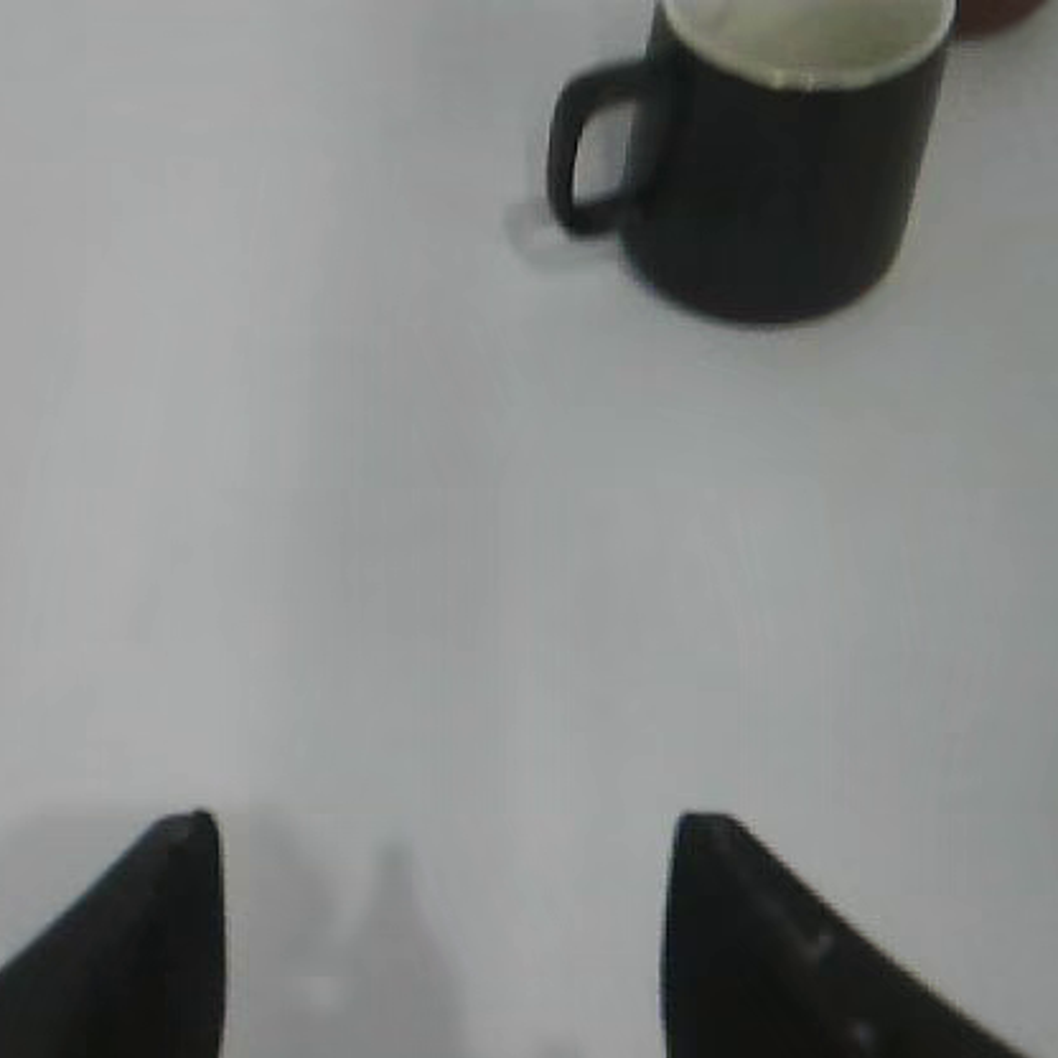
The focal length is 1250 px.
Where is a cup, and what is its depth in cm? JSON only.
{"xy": [759, 204], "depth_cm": 36.2}
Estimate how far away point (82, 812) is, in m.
0.320
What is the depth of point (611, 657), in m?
0.337
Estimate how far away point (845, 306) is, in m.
0.395
